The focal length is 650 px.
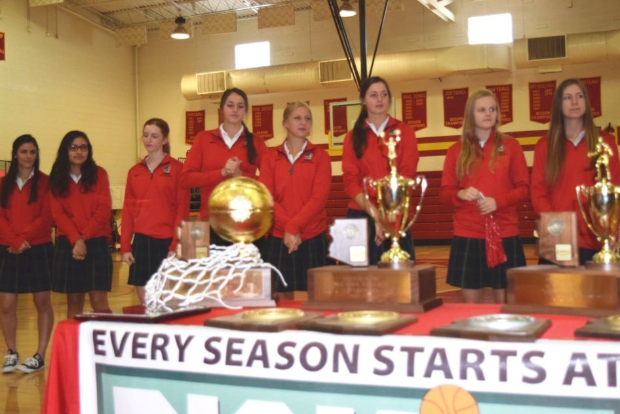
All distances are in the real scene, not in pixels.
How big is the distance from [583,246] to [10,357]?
3468 mm

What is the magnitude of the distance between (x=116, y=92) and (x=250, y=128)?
3365 mm

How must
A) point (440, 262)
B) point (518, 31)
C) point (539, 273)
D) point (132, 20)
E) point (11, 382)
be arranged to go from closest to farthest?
point (539, 273), point (11, 382), point (440, 262), point (518, 31), point (132, 20)

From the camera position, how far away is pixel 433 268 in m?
1.91

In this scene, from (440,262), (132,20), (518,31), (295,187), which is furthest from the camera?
(132,20)

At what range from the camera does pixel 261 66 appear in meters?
14.4

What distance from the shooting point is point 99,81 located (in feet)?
48.9

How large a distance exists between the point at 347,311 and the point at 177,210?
6.91 ft

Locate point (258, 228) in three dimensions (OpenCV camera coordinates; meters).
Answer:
(-0.15, 0.06, 1.90)

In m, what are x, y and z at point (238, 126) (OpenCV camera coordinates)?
(-0.38, -0.42, 3.42)

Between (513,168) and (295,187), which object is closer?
(513,168)

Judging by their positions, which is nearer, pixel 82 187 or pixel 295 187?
pixel 295 187

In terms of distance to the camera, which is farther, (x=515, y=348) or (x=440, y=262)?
(x=440, y=262)

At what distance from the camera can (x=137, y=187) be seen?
3585 mm

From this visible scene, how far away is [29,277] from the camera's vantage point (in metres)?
4.01

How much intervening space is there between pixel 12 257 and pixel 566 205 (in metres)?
3.20

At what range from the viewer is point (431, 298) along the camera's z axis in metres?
1.83

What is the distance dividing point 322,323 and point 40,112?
13.1 m

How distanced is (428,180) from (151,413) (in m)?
12.7

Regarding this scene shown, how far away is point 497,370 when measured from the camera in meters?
1.32

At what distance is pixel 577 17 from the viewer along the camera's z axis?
12645 mm

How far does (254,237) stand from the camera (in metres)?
1.93

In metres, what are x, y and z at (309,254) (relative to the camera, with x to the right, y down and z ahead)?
(0.00, 0.23, 3.18)
